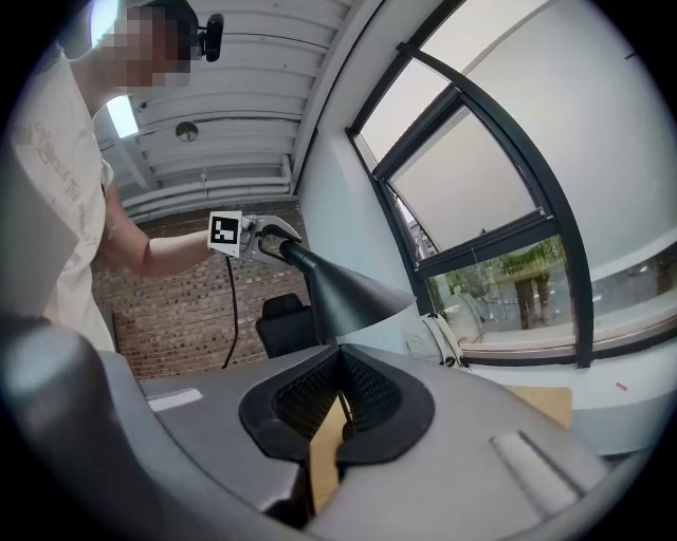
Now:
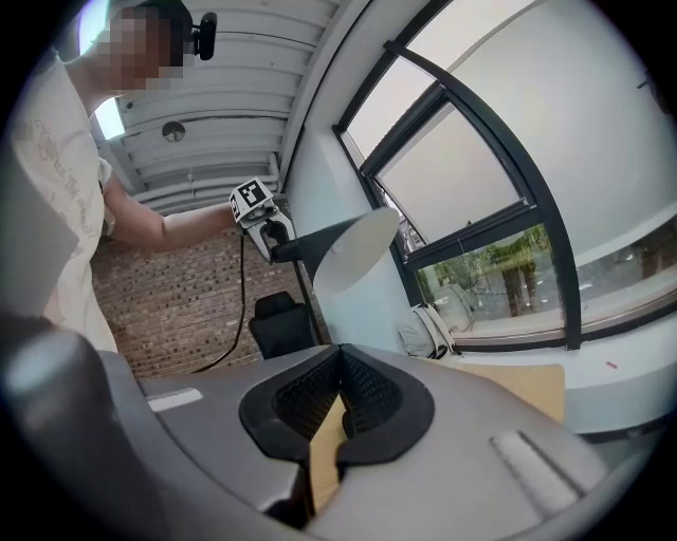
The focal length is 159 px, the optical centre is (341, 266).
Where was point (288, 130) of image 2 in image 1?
[301, 132]
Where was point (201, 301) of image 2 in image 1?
[210, 299]
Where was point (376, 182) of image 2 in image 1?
[388, 186]
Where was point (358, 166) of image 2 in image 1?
[370, 169]
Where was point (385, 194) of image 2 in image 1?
[398, 199]
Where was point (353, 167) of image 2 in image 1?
[366, 170]
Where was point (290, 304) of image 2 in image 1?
[297, 307]
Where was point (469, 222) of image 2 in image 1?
[483, 231]
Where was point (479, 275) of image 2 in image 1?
[491, 284]
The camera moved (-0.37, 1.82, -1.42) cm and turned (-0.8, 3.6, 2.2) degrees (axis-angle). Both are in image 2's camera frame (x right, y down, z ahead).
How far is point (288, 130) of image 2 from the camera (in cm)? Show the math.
Same point in image 1: (301, 132)
Lens distortion: too large to triangulate
Depth ~ 132.7 cm
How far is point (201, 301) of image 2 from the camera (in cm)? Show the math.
Same point in image 1: (210, 299)
Lens distortion: too large to triangulate
Depth ~ 134.7 cm
